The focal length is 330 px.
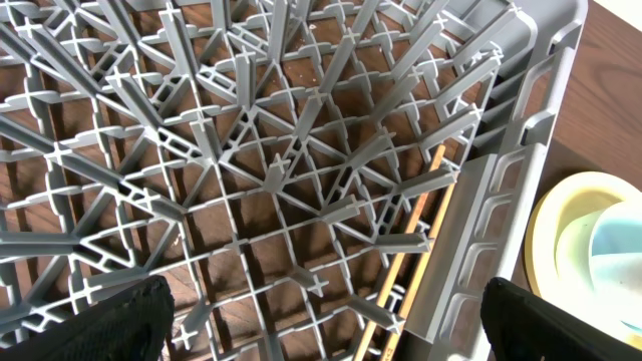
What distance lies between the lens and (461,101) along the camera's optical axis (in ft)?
1.072

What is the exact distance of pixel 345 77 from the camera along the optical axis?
30.8 cm

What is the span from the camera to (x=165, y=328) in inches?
3.89

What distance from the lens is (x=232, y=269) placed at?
0.860 feet

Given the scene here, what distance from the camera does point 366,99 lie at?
12.17 inches

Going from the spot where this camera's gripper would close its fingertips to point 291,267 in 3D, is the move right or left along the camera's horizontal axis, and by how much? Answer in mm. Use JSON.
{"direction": "left", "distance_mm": 26}

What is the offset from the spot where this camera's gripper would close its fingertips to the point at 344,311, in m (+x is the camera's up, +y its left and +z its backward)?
(-0.076, -0.019, -0.179)

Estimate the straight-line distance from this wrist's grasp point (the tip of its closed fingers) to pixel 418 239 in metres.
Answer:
0.140

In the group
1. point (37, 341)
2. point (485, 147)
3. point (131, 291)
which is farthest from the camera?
point (485, 147)

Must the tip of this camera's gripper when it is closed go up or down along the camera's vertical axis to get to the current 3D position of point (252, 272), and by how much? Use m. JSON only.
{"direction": "down", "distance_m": 0.040}

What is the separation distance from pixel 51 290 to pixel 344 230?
219mm

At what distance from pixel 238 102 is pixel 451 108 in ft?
0.679

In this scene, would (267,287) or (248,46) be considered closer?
(267,287)

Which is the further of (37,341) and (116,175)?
(116,175)

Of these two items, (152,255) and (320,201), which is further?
(320,201)

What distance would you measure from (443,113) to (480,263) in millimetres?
154

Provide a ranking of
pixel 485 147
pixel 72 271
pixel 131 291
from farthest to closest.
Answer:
pixel 485 147, pixel 72 271, pixel 131 291

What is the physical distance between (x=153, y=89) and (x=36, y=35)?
86mm

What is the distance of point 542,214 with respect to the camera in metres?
0.316

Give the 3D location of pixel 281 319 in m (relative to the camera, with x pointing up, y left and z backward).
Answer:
(-0.112, 0.034, -0.264)

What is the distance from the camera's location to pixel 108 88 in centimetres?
25.4

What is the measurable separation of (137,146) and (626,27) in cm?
58.9

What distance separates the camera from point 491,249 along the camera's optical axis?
0.229 metres

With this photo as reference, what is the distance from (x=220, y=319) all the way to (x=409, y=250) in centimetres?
15.6

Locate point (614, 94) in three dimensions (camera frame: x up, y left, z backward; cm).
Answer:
(10.6, -35.6, -39.4)

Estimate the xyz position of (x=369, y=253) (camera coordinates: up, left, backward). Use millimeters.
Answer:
(-63, -40, -286)

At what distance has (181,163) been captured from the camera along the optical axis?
25.5cm
